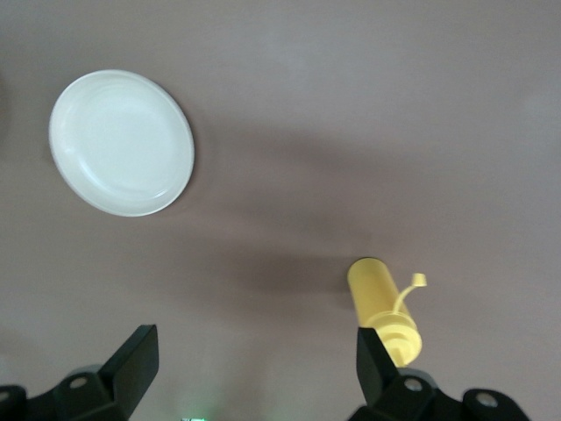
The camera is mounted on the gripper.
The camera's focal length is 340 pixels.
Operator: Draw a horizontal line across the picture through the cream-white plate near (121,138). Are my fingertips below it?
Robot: yes
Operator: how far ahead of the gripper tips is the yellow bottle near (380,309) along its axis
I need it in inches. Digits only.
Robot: 8.5
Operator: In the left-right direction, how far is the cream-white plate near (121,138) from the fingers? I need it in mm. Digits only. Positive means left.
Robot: 215
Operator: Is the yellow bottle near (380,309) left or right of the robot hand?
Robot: right
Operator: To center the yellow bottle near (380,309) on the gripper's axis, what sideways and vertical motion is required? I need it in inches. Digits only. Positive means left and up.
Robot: -4.9, -3.0
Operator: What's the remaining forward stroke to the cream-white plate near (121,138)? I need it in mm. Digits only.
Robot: 335
